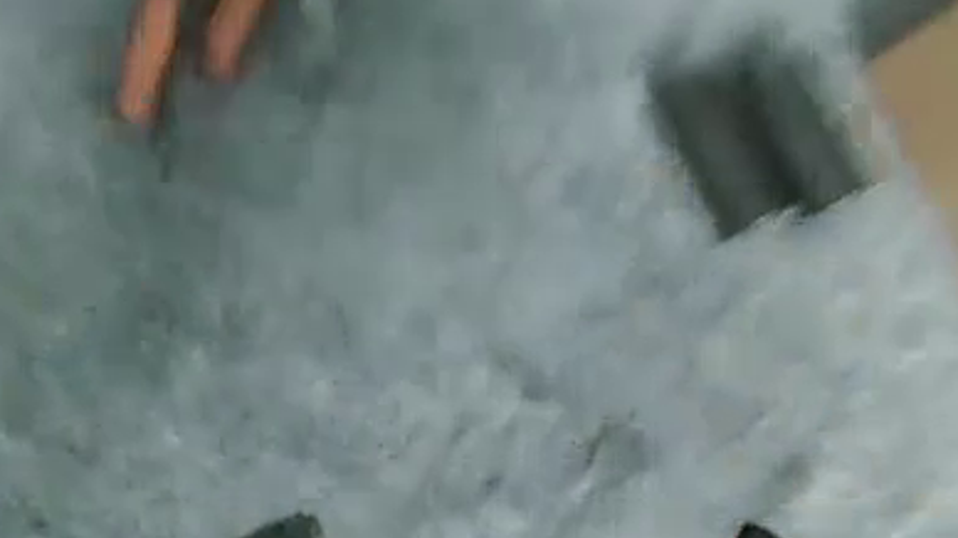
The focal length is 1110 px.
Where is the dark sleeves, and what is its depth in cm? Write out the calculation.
Pixel: (754, 129)
Opposite edges: (687, 167), (815, 97)
Size in pixels = √((815 - 687)² + (167 - 97)²) = 146 px
True size ≈ 3.0 cm
Depth = focal length · true size / size in pixels = 1110 · 3.0 / 146 = 22.8 cm
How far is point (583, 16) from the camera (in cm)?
24.8
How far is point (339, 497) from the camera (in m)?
0.23
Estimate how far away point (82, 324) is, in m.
0.23
